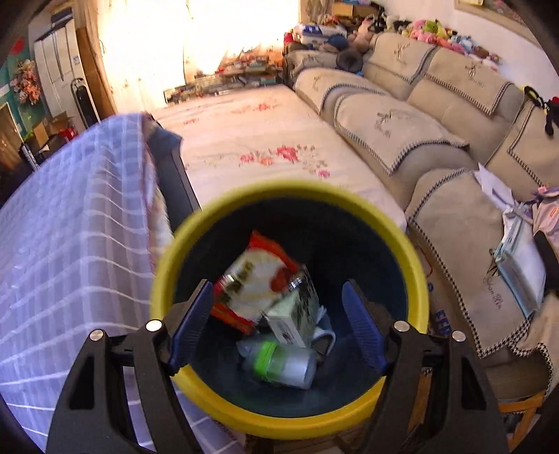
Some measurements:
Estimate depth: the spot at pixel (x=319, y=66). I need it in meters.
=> Estimated at 1.404 m.
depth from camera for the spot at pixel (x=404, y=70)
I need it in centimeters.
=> The depth is 102.1 cm.
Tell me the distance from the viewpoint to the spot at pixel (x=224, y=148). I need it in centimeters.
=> The spot at pixel (x=224, y=148) sits about 111.9 cm away.
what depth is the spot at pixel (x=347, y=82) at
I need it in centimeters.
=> It's about 112.9 cm away.
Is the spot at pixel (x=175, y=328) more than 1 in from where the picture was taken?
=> Yes
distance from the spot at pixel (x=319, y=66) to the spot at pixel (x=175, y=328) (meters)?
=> Looks like 1.970 m.
